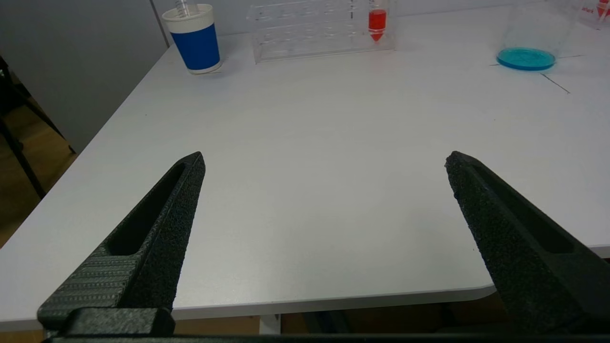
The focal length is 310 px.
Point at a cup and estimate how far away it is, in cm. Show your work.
Location: (191, 29)
Opposite edges: (175, 43), (216, 36)
Size in the image = √((216 − 175)² + (43 − 36)²) = 42 px
Actual size ≈ 6.5 cm
Depth = focal length × actual size ÷ size in the image = 310 × 6.5 ÷ 42 = 48.0 cm
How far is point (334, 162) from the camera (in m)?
0.324
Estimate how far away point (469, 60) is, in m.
0.461
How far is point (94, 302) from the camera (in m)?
0.064
